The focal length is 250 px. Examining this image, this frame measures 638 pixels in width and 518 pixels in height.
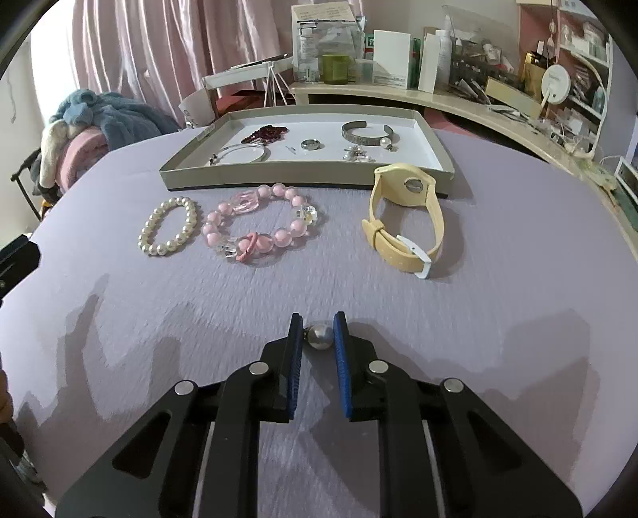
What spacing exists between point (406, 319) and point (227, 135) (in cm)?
34.4

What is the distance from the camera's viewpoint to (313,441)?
0.09 metres

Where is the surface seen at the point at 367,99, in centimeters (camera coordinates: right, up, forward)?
(14.4, 46.6, 60.2)

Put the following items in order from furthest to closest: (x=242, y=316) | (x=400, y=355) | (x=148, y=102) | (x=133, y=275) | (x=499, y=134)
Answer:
(x=148, y=102)
(x=499, y=134)
(x=133, y=275)
(x=242, y=316)
(x=400, y=355)

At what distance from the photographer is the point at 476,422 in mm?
49

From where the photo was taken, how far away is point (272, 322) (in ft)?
0.44

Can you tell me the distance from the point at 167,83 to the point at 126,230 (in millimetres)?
1092

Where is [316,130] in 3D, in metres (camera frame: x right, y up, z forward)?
(-0.003, 0.173, 0.301)

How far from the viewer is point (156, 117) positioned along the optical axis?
84.5cm

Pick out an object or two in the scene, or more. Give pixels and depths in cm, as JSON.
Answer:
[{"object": "pearl earring", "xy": [319, 336], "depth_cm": 12.0}]

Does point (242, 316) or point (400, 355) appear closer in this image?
point (400, 355)

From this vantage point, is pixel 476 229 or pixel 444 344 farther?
pixel 476 229

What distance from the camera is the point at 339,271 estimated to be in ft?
0.50

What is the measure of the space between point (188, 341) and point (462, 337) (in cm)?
16.0

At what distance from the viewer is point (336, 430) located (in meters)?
0.10

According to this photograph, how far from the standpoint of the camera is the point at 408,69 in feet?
1.68

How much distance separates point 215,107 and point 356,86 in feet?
1.34

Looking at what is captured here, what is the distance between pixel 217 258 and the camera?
0.17m
